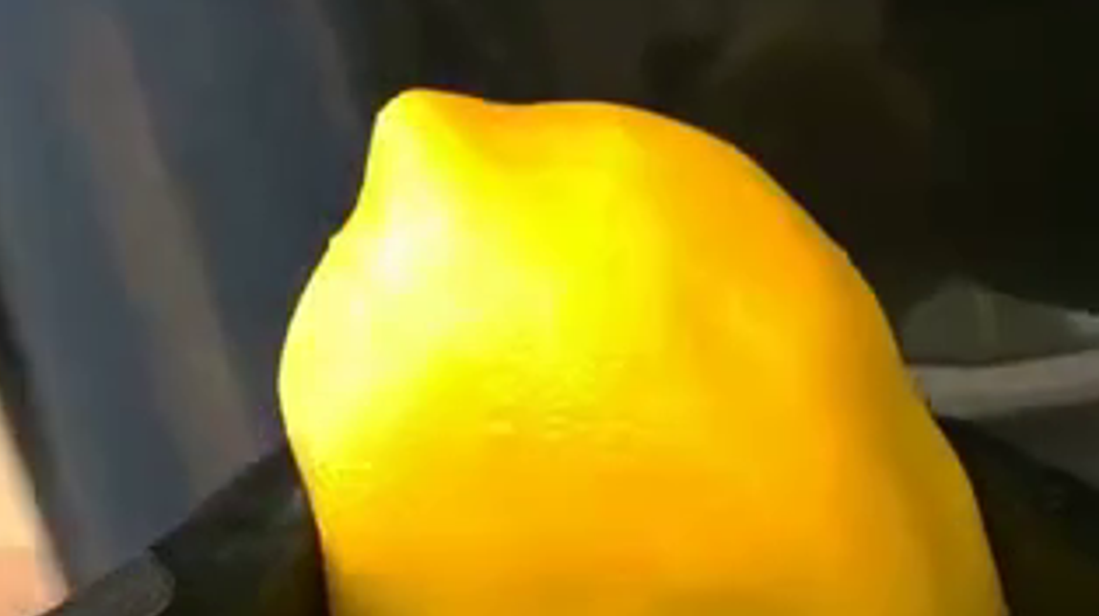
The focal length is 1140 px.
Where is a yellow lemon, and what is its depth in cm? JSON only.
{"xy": [666, 607], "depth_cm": 7.8}
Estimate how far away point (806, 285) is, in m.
0.082
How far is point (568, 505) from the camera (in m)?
0.078
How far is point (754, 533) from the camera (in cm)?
7.6
